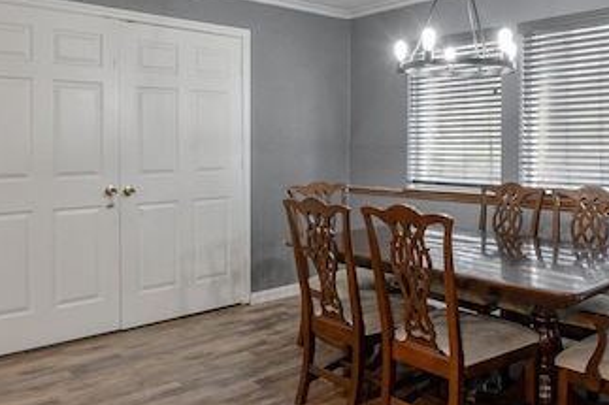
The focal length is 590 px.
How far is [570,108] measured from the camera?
3.80 meters

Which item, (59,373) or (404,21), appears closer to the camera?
(59,373)

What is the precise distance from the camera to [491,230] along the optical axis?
410 cm

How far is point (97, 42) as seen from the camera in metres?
4.17

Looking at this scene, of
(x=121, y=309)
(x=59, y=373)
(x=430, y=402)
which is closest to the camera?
(x=430, y=402)

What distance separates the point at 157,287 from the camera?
4.60m

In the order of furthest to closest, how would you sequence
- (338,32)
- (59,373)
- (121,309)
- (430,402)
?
(338,32) > (121,309) > (59,373) > (430,402)

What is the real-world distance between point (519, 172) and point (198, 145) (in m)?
2.43

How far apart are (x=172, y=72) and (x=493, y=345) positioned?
312 cm

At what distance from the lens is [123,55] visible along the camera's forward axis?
428cm

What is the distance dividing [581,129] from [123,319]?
3430 mm

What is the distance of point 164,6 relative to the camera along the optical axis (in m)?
4.44

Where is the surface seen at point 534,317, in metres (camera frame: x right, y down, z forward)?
(1.05, 0.52, 2.64)

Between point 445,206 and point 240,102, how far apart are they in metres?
1.86

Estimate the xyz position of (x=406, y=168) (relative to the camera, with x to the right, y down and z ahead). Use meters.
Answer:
(0.89, -0.30, 5.06)

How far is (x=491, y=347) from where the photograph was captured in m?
2.44

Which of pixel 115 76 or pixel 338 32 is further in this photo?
pixel 338 32

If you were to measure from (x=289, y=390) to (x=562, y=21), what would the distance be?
2.89m

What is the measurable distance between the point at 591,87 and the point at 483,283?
204cm

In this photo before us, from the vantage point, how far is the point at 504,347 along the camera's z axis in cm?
245

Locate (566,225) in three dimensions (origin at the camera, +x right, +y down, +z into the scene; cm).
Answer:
(174, 15, 377)

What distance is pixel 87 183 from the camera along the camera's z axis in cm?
422

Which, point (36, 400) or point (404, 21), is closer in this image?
point (36, 400)
